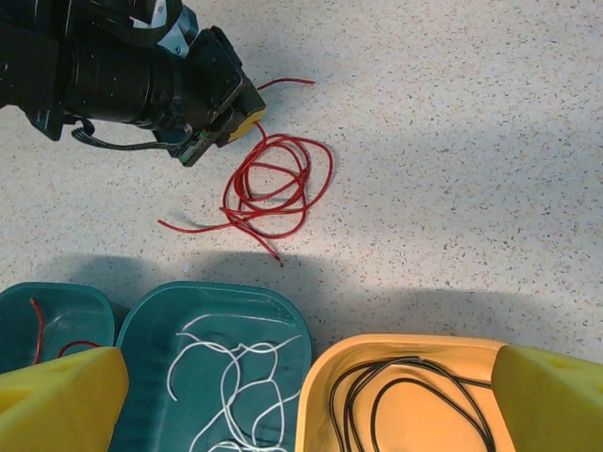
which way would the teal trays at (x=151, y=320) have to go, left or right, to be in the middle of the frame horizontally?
Right

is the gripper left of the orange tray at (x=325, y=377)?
Yes

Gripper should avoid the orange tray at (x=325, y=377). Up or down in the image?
Up

